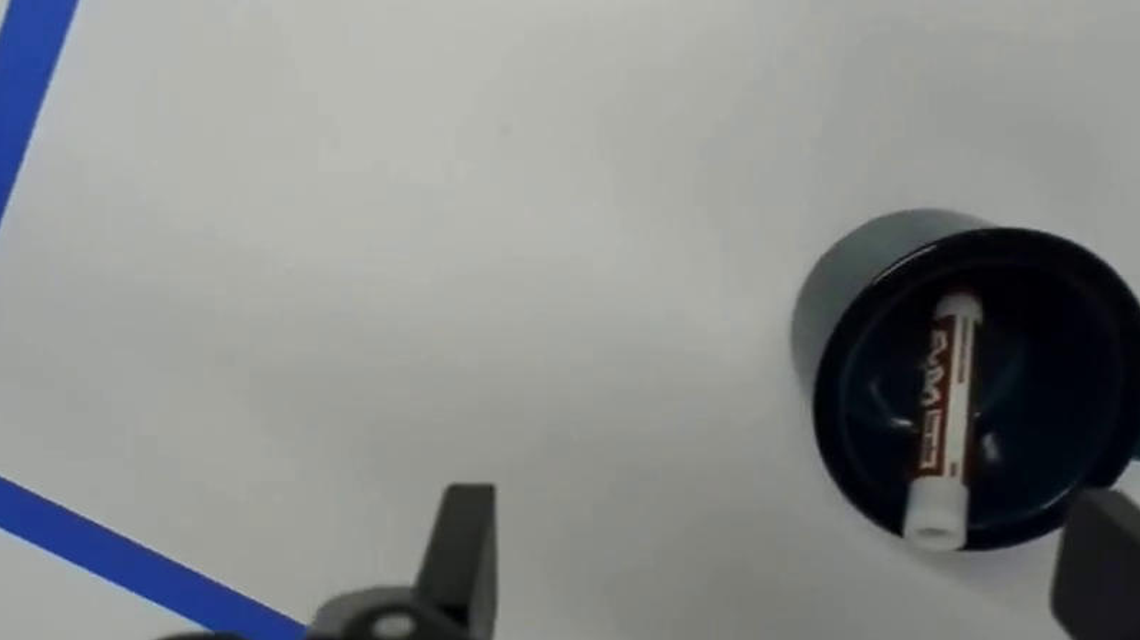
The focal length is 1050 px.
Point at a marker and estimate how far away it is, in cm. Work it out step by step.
Location: (943, 470)
Endpoints: (933, 550), (953, 292)
Span in the image = √((953 − 933)² + (550 − 292)²) = 259 px
Physical span ≈ 9.6 cm
Distance from the camera = focal length × physical span / span in the image = 1050 × 9.6 / 259 = 38.9 cm
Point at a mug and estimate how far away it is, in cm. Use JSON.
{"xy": [1081, 410], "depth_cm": 35.3}
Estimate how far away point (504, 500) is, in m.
0.441
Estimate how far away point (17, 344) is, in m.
0.436
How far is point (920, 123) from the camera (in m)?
0.384
